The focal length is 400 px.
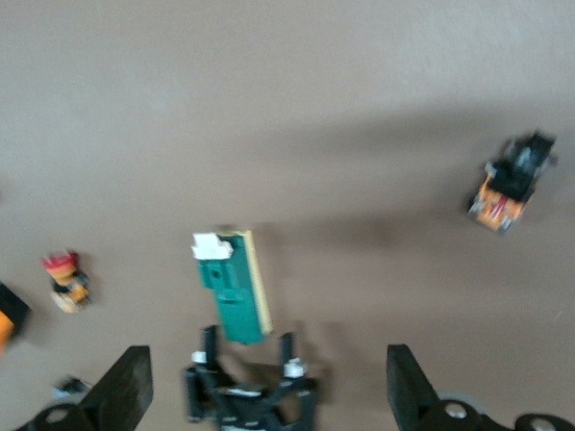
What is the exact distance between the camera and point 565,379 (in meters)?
0.36

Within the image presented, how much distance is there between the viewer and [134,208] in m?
0.47

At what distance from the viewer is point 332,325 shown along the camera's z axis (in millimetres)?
426

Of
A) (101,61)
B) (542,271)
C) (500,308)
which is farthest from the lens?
(101,61)

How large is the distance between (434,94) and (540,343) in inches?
9.45

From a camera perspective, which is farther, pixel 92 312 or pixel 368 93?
pixel 92 312

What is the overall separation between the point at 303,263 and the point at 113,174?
246 millimetres

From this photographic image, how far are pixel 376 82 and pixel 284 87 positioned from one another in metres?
0.08

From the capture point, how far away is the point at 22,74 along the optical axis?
1.555 ft

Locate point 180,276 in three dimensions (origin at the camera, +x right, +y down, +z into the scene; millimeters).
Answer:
(-126, 72, 480)

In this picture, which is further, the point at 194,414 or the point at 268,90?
the point at 194,414

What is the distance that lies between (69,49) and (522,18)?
440 millimetres

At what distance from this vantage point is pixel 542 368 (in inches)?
14.23

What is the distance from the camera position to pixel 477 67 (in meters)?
0.31

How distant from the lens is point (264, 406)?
408 millimetres

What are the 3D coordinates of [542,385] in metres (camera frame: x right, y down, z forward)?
(0.235, 0.157, 0.366)

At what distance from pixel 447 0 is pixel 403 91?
7.3 cm

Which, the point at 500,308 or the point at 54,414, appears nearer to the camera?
the point at 54,414

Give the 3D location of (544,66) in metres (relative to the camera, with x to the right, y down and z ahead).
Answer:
(0.192, -0.112, 0.293)

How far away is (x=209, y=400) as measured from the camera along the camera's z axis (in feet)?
1.46

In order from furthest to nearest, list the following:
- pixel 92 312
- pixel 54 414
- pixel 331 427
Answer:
pixel 92 312, pixel 331 427, pixel 54 414

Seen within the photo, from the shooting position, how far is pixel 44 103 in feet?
1.56

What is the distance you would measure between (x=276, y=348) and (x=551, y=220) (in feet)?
1.00
